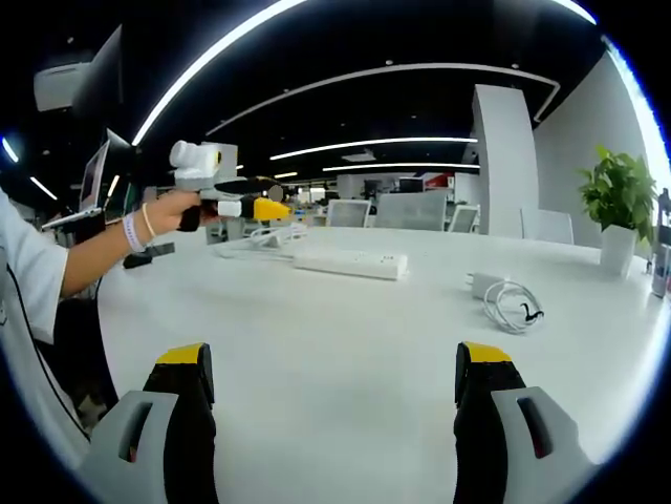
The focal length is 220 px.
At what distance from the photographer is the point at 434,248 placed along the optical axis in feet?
1.917

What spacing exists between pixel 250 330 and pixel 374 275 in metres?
0.214

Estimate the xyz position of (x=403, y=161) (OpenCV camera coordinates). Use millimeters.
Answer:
(1574, -2053, 4626)

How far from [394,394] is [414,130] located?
478.9cm

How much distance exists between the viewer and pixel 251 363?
148mm

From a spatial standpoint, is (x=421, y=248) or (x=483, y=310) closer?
(x=483, y=310)

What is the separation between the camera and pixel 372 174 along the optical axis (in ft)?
16.314

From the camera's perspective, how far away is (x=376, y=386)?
0.126 meters

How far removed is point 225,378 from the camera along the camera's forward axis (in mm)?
127

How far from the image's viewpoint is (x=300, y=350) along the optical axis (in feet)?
0.560

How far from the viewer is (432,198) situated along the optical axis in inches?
44.85

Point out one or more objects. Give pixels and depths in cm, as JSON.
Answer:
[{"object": "desk", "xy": [346, 347], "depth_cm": 17.5}]

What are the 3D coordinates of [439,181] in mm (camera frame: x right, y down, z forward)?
(2367, -1565, 4417)

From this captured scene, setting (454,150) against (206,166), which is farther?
(454,150)

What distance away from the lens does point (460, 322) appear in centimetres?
19.5

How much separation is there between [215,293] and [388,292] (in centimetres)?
24.5

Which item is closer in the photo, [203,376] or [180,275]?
[203,376]

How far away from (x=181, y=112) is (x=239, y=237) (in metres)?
2.588
